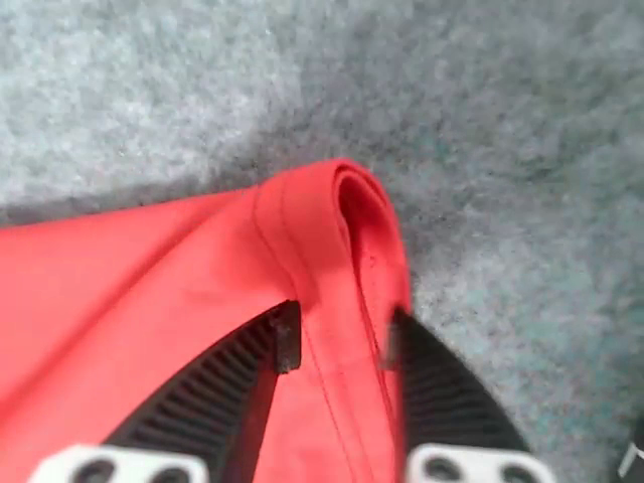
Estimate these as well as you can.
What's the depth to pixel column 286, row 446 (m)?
0.150 m.
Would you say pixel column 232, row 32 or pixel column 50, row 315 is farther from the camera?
Pixel column 50, row 315.
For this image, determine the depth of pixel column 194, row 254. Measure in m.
0.125 m.
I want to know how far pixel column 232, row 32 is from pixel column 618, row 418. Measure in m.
0.169 m.
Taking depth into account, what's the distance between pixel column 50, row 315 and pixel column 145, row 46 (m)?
0.082 m.
